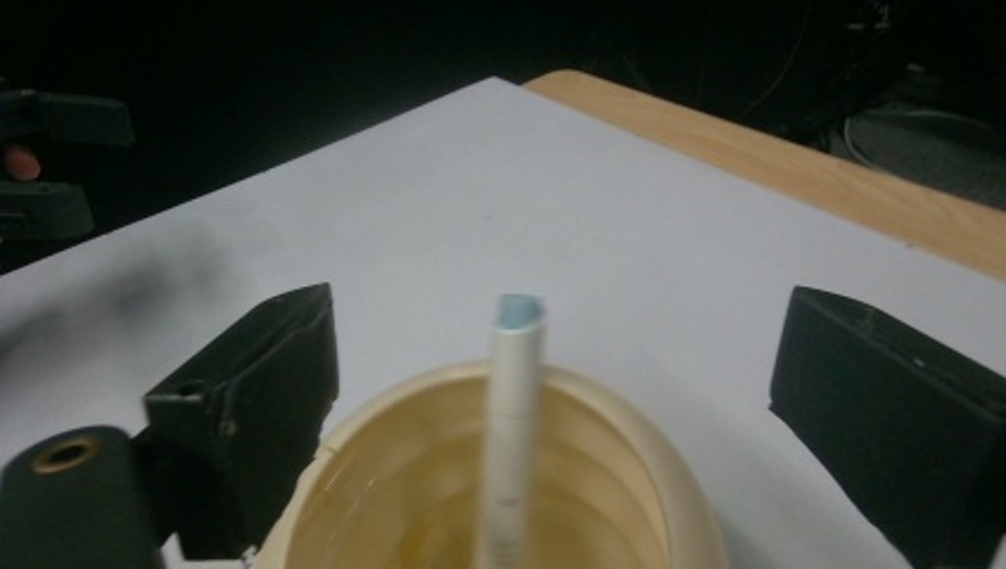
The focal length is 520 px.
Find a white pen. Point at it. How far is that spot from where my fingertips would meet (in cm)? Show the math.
Where the fingertips would meet: pixel (543, 314), depth ≈ 11.2 cm
White pen: pixel (516, 373), depth ≈ 11.8 cm
Forward = object depth - fingertip depth = 11.8 - 11.2 = 0.6 cm
Right of the fingertips ≈ -0.6 cm
Down from the fingertips ≈ 1.4 cm
Straight-line distance = √(forward² + right² + down²) = √(0.6² + (-0.6)² + 1.4²) = 1.6 cm
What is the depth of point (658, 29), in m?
1.446
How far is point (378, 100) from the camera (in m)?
0.711
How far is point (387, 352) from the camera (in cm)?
27.7
